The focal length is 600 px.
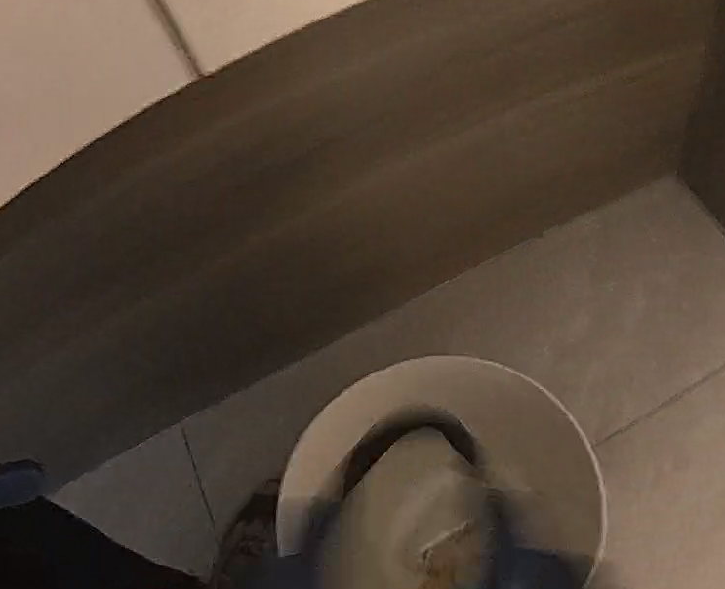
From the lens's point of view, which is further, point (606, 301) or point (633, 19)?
point (606, 301)

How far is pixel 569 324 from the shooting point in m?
0.724

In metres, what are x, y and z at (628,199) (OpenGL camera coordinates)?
(0.373, 0.144, -0.791)

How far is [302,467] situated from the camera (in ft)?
1.496

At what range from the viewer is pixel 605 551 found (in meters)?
0.580

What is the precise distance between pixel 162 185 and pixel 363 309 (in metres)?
0.342

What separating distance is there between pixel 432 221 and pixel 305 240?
15.3 centimetres

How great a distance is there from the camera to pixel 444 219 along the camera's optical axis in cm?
68.5

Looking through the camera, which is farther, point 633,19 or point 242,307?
point 242,307

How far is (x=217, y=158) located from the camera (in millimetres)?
489

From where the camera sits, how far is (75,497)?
764 millimetres

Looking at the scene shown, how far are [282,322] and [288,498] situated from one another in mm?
300

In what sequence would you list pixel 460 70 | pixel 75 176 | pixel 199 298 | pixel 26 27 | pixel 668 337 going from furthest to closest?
pixel 668 337, pixel 199 298, pixel 460 70, pixel 75 176, pixel 26 27

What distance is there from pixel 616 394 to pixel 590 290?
0.145 metres

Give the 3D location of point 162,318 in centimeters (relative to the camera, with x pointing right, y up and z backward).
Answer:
(-21.1, -2.1, -61.2)

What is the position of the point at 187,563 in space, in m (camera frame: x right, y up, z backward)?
(-0.226, -0.331, -0.683)

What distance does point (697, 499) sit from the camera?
0.578 m

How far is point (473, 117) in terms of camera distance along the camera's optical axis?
0.571 meters

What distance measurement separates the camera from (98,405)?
67.4 centimetres

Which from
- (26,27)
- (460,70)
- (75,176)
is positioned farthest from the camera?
(460,70)

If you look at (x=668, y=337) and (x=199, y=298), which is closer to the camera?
(x=199, y=298)

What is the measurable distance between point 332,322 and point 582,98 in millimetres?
401

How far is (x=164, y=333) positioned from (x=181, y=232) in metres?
0.149
